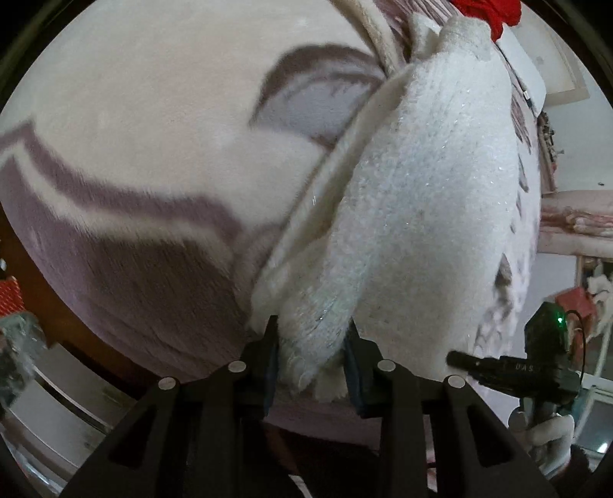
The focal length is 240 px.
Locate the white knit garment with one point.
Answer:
[428, 199]

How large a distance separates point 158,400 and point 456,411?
3.76 inches

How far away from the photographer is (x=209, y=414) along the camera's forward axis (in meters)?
0.056

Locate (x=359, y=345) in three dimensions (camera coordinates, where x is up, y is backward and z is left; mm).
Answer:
(-36, -97, -22)

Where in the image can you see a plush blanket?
(153, 126)

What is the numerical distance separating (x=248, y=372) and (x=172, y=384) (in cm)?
2.9

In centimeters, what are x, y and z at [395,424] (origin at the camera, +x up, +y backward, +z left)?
(-4.4, -5.0, -2.4)

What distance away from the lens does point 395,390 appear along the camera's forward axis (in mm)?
64

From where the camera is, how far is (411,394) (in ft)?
0.198

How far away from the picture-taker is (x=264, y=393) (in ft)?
0.242

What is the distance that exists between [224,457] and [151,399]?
0.034m

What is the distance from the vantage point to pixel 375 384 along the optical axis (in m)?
0.075

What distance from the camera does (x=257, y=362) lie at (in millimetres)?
84

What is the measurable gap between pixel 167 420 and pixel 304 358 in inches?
2.73

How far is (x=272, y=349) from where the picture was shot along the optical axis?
0.093 meters

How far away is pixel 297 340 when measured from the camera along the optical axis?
10.5 centimetres
